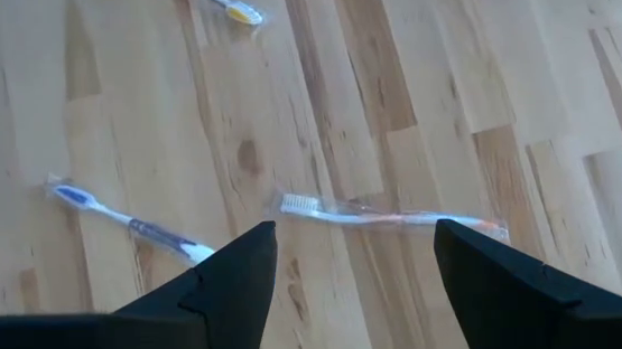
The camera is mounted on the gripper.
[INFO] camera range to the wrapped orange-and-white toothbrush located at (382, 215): 12.3 inches
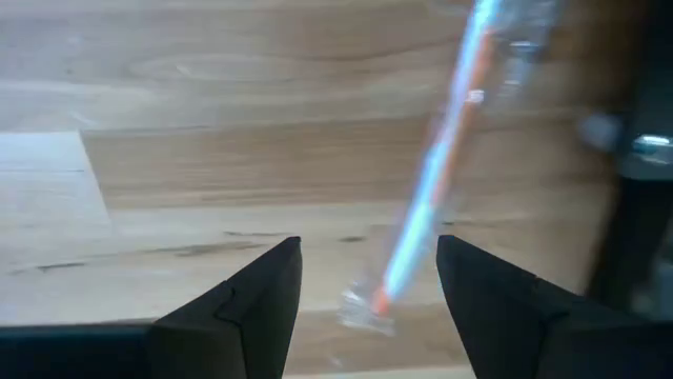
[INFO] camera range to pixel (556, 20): 4.4 inches
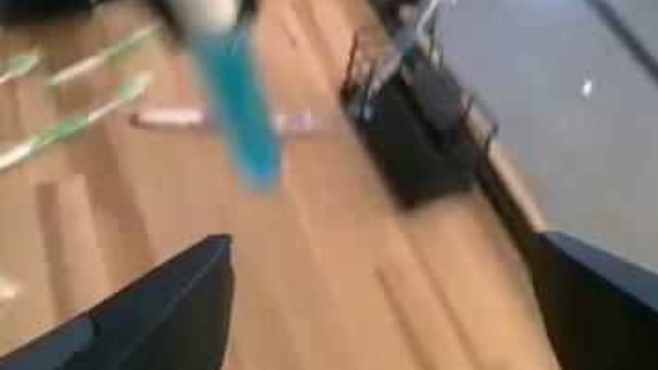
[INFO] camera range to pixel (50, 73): 24.6 inches
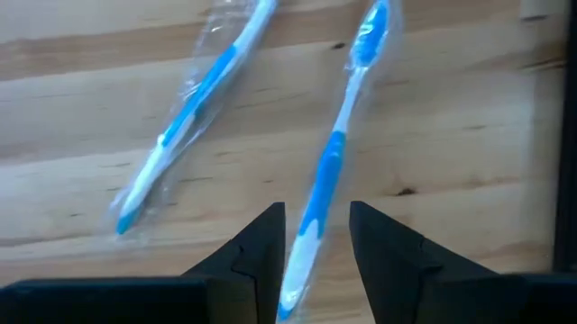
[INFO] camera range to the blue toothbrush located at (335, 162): 6.6 inches
